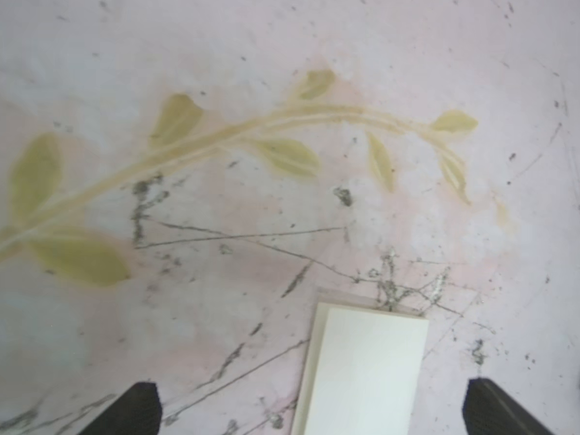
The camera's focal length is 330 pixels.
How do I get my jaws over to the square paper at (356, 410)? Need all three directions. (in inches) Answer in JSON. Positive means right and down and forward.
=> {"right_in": 0.8, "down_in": 2.1, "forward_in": 1.3}
